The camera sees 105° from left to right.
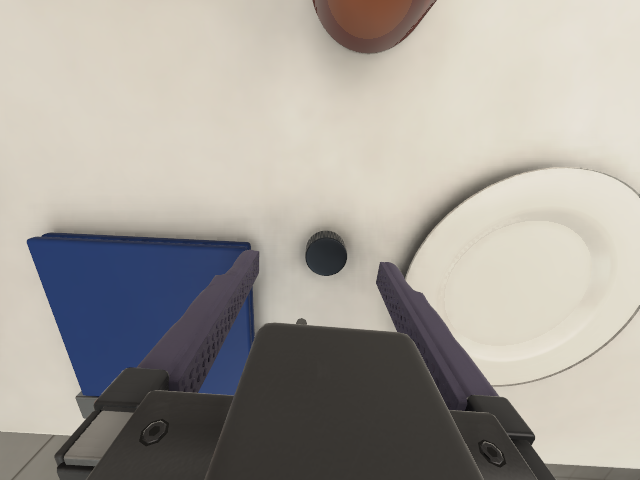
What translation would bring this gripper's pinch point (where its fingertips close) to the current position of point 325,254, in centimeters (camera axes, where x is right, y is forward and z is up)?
(0.5, 1.5, 0.8)

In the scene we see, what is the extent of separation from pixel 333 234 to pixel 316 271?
31mm

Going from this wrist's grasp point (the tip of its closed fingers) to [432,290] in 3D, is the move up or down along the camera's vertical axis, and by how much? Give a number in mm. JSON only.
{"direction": "down", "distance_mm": 22}

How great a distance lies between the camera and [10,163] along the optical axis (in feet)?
0.582

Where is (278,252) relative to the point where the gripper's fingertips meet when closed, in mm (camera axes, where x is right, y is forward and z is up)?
(-33, 34, 8)

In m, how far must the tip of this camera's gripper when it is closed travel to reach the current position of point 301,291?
0.055

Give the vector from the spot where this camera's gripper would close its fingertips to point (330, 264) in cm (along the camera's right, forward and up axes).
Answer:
(0.9, 1.8, 0.0)

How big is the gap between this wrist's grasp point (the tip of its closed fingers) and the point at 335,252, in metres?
0.021

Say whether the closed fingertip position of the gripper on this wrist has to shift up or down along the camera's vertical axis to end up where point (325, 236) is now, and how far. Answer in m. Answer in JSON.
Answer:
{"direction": "up", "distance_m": 0.021}

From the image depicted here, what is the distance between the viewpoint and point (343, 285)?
212mm

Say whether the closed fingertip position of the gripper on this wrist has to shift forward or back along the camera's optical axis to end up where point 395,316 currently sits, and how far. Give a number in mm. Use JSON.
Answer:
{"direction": "back", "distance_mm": 41}

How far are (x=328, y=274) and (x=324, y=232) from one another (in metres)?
0.032

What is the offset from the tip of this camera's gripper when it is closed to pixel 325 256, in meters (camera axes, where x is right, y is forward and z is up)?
(0.005, 0.015, 0.006)

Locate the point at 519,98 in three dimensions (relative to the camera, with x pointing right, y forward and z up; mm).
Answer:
(134, 164, 95)

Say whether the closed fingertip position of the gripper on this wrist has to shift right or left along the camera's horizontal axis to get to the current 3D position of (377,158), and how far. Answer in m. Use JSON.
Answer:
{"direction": "right", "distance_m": 0.042}

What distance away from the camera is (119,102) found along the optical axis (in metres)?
0.164

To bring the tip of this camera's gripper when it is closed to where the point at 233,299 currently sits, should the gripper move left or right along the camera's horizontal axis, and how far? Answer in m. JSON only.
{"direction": "left", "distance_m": 0.039}

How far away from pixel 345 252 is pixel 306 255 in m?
0.029

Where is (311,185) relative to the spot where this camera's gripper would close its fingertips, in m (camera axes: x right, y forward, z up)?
(-0.006, 0.016, 0.060)

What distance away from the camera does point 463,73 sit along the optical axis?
15.9 centimetres
